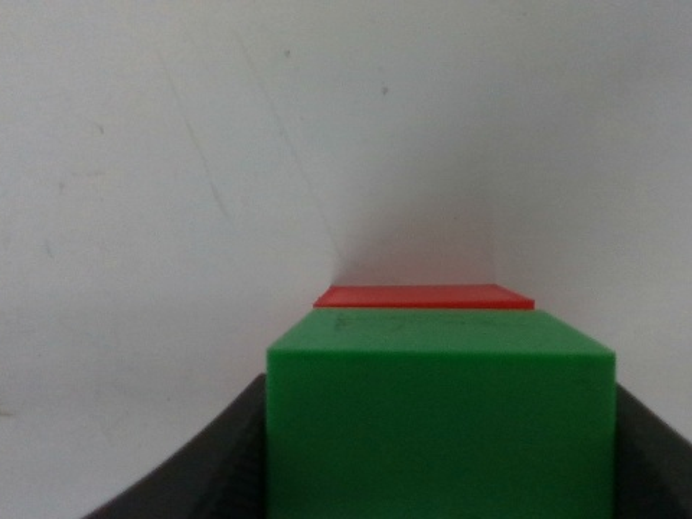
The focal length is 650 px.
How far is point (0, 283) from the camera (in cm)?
18.2
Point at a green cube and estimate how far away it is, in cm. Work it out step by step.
Location: (440, 408)
Opposite edges: (267, 413), (613, 413)
Size in pixels = 613 - 267 = 346 px
True size ≈ 5.0 cm
Distance from the camera = focal length * true size / size in pixels = 650 * 5.0 / 346 = 9.4 cm
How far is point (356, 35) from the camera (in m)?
0.186
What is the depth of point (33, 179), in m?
0.182
